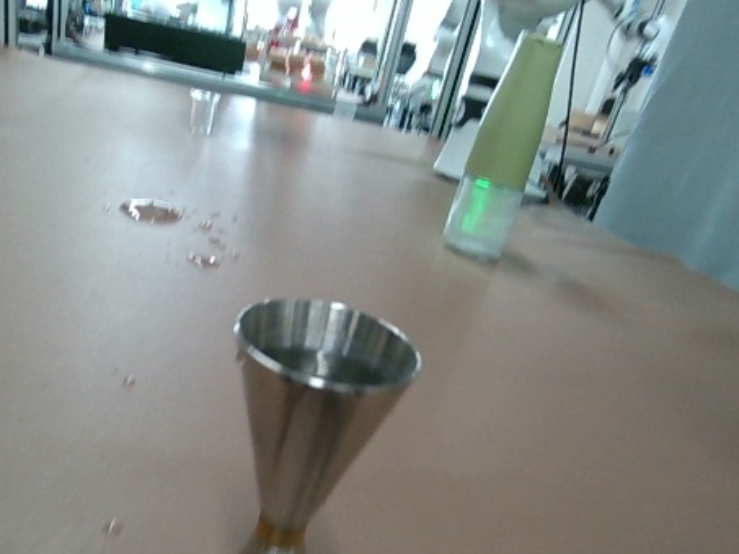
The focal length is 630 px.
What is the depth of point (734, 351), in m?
0.63
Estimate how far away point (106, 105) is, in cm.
114.1
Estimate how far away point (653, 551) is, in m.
0.31
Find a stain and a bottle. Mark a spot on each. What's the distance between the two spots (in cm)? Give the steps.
Stain: at (152, 212), depth ≈ 62.4 cm
Bottle: at (506, 147), depth ≈ 67.4 cm
Gap in the image plane ≈ 37.6 cm
Depth gap = 67.4 − 62.4 = 5.0 cm
Total distance = √(gap in the image plane² + depth gap²) = √(37.6² + 5.0²) = 37.9 cm
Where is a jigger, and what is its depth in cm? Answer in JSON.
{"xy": [304, 460], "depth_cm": 16.3}
